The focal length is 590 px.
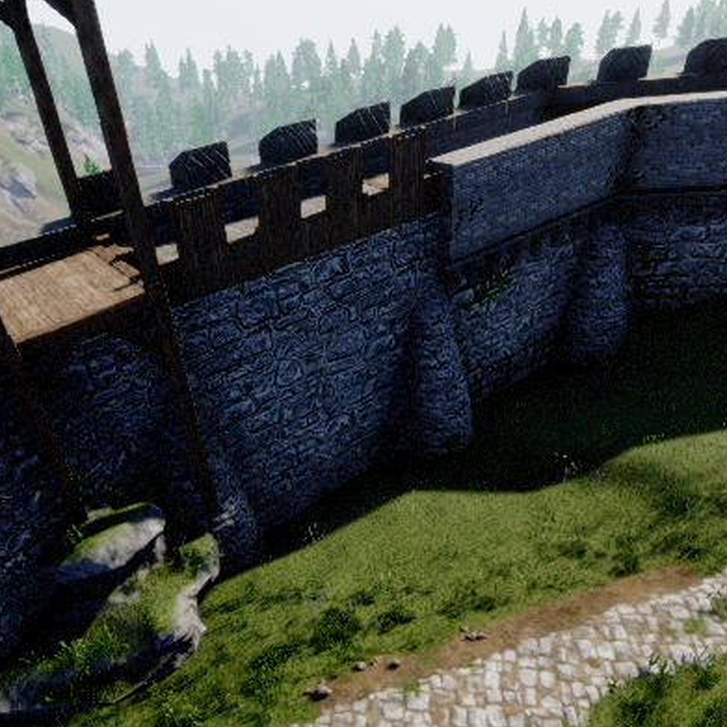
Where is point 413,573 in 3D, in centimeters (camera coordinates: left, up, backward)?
(-122, -535, -1478)

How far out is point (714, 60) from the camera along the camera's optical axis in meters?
24.2

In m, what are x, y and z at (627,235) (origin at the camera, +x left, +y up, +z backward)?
(-9.30, 4.43, -23.58)

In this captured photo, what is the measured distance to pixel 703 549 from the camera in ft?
46.4

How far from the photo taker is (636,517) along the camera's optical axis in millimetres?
15904

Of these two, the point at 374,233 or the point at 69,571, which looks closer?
the point at 69,571

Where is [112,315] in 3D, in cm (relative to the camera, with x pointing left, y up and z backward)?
(482, 90, -1102)

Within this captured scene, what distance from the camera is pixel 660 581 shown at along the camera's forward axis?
1344 cm

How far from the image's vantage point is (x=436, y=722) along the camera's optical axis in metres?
10.2

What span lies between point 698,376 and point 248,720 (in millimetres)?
18038

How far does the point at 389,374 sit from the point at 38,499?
10904 millimetres

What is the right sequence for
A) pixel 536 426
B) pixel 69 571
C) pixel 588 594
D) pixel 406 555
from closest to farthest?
pixel 69 571 → pixel 588 594 → pixel 406 555 → pixel 536 426

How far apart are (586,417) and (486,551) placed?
24.6 ft

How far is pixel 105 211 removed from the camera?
15043 mm

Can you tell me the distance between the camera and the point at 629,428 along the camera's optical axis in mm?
19476

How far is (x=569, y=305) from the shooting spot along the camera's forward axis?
24.1m

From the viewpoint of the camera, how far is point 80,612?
11.8 metres

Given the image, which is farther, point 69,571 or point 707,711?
point 69,571

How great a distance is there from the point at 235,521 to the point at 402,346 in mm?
7488

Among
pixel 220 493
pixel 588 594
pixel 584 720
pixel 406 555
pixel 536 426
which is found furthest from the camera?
pixel 536 426

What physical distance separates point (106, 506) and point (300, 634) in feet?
17.3

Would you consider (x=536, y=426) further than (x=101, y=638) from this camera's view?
Yes

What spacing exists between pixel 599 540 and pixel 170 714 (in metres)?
11.1
